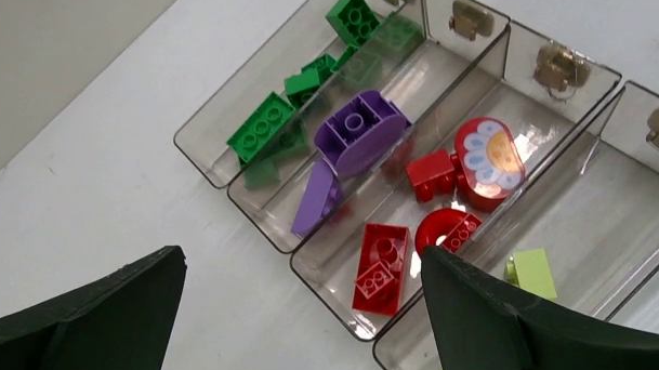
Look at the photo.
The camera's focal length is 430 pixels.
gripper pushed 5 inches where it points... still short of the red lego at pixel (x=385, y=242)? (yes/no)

no

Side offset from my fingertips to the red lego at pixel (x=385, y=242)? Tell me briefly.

Maybe 2.3 inches to the right.

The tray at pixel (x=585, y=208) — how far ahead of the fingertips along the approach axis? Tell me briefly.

About 4.1 inches, forward only.

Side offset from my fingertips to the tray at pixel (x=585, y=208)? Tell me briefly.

From here, 7.7 inches to the right.

